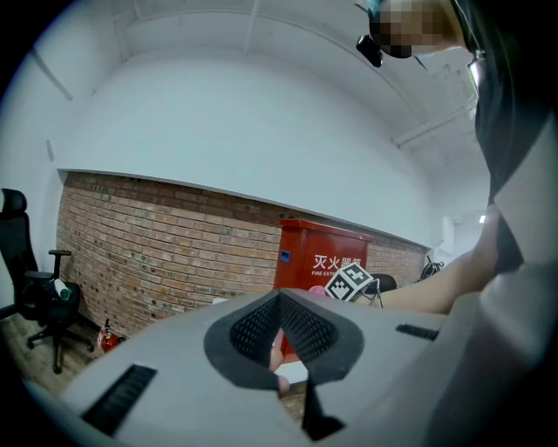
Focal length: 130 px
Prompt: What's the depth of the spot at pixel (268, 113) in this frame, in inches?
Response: 32.3 inches

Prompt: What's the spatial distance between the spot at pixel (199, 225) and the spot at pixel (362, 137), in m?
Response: 1.720 metres

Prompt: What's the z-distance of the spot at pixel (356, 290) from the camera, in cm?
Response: 23.6 centimetres

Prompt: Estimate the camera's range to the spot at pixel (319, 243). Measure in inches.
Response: 16.1 inches

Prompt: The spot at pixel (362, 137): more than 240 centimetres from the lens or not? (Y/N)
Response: N

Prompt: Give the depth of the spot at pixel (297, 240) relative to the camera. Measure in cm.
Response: 40.9 centimetres

